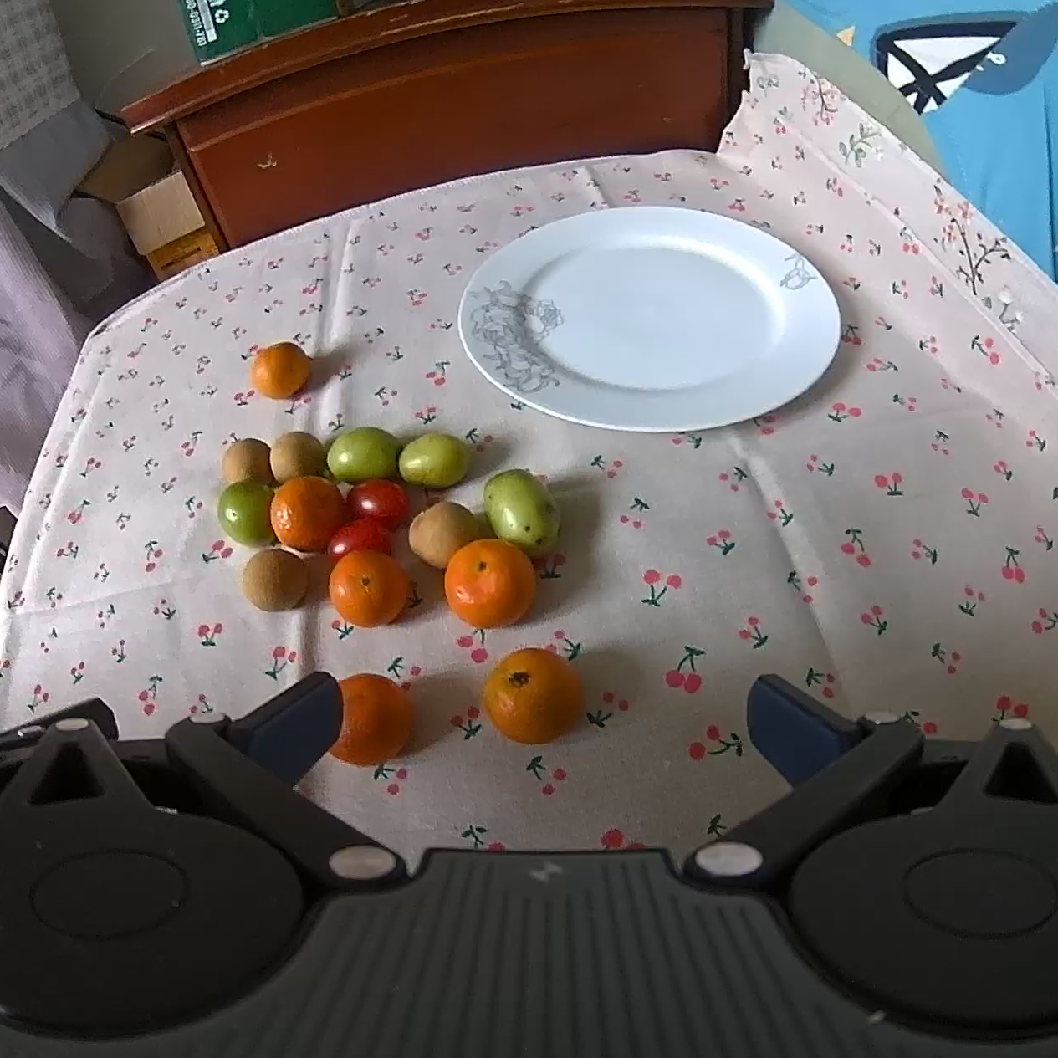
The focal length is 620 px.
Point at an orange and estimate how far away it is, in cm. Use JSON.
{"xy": [490, 576], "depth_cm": 21.5}
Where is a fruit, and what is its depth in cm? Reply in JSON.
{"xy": [532, 693], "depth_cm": 18.8}
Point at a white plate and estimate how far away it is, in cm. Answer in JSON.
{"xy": [625, 319], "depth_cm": 32.1}
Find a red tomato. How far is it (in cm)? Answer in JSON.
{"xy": [383, 501], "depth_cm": 25.6}
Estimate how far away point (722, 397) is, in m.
0.274
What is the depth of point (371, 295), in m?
0.368
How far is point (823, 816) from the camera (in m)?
0.062
